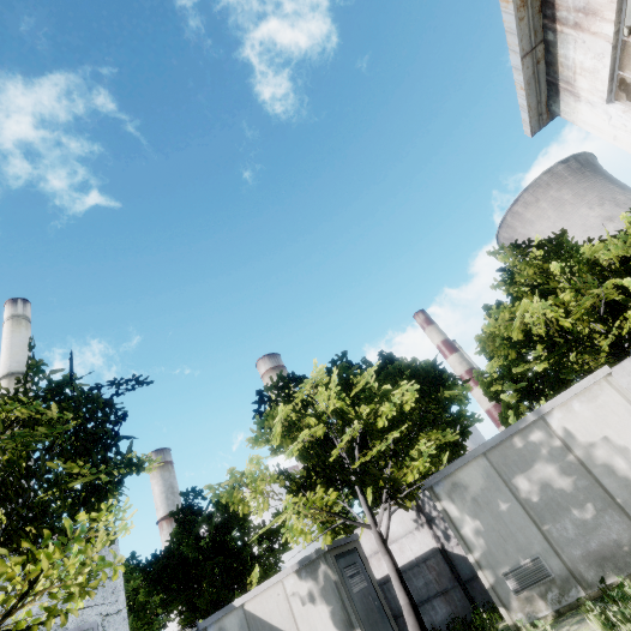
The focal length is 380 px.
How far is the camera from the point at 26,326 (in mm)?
32582

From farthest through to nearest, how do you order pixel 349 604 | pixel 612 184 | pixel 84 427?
pixel 612 184, pixel 349 604, pixel 84 427

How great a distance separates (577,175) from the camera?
74985mm

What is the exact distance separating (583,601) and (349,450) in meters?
9.53

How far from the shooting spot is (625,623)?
6734 mm

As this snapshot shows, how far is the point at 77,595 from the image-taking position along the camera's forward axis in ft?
26.1

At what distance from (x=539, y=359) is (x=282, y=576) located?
1212 centimetres

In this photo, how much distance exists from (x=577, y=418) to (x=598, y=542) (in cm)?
260

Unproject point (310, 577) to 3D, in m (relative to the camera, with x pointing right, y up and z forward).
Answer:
(-0.22, -7.70, 11.95)

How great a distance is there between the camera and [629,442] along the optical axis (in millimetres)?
9259

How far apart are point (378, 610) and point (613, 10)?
1603 centimetres

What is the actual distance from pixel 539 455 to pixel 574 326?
6.82m

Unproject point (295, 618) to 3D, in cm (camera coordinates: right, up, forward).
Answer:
(-64, -877, 1183)

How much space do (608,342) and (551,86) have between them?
341 inches

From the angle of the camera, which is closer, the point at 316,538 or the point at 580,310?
the point at 316,538

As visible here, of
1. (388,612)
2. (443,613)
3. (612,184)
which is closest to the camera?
(388,612)

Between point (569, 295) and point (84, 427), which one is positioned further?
point (569, 295)

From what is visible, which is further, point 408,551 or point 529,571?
point 408,551

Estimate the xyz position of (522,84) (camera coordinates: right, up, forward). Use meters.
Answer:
(5.70, 6.45, 10.53)

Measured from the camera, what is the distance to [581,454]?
31.6 ft

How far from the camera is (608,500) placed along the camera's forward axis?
917 centimetres

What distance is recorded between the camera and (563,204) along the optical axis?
245 ft

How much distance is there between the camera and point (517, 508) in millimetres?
9942
